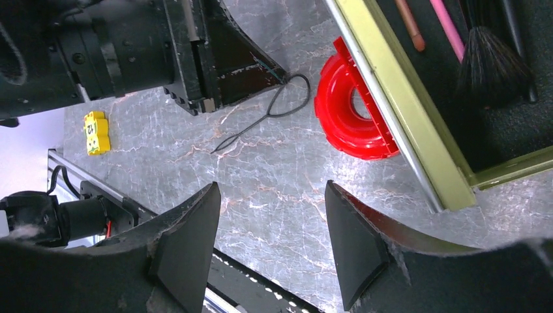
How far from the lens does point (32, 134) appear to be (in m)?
0.627

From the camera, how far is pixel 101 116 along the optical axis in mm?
483

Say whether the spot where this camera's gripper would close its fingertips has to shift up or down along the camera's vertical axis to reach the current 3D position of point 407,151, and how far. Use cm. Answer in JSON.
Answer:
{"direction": "up", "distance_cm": 2.0}

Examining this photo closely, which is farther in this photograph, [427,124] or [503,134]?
[503,134]

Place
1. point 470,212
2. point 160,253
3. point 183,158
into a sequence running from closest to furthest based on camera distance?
point 160,253 < point 470,212 < point 183,158

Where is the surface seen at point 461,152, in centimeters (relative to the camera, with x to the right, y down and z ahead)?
(11.3, -0.3, 17.0)

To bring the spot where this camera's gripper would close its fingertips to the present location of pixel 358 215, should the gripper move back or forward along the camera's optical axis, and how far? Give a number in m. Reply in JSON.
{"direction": "back", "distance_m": 0.053}

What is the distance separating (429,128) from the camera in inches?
4.99

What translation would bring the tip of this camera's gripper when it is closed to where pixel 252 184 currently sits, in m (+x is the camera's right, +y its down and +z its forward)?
(-0.023, 0.012, 0.147)

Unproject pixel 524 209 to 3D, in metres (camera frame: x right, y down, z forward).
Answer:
(0.152, 0.032, 0.170)

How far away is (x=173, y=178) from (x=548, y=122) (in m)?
0.366

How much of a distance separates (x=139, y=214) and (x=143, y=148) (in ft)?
0.337

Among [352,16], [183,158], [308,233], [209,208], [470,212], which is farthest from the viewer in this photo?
[183,158]

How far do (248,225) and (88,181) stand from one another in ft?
1.297

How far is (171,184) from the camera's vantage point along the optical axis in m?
0.380

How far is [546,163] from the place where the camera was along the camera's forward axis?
0.368 ft

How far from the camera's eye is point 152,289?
0.221 ft

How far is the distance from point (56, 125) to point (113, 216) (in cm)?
36.1

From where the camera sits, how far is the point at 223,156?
1.047ft

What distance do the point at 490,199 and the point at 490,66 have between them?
0.092m

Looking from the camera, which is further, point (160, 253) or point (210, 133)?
point (210, 133)

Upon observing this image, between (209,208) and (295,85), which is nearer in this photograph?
(209,208)

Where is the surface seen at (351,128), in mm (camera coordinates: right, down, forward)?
(59, -23, 220)

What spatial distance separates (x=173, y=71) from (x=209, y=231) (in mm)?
117

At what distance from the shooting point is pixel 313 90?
0.249 m

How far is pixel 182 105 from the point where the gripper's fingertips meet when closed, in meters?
0.107

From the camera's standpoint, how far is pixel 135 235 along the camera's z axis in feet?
0.262
